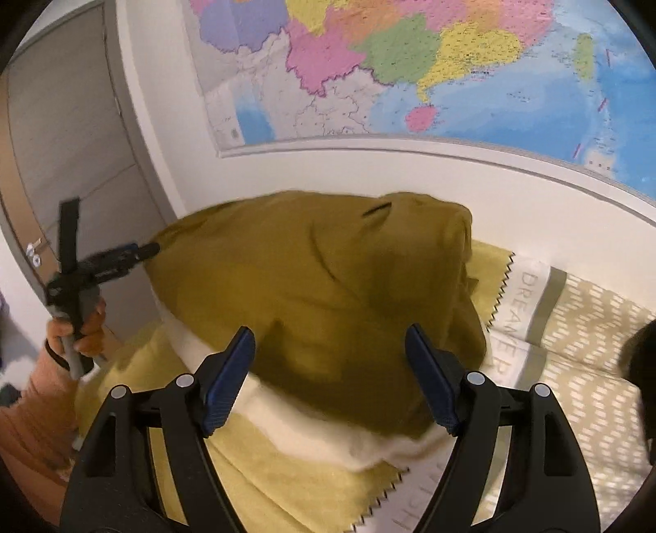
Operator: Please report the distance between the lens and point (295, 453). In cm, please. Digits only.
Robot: 12.0
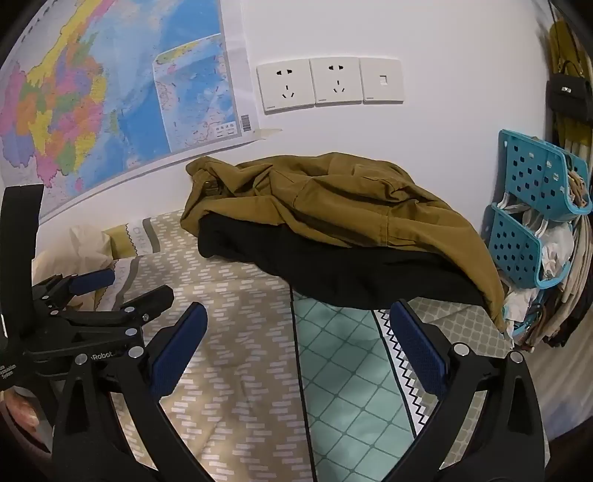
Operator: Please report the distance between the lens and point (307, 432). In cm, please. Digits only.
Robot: 12.6
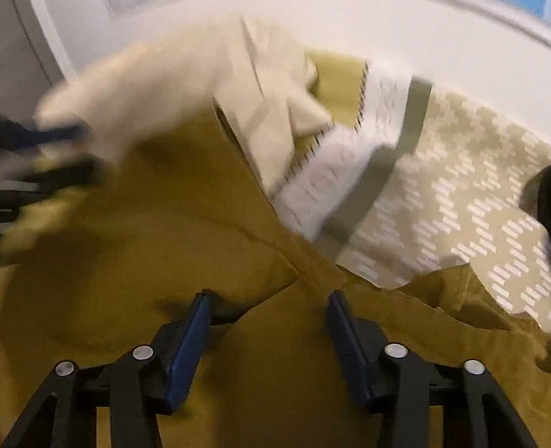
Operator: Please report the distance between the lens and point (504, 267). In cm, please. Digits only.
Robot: 17.0
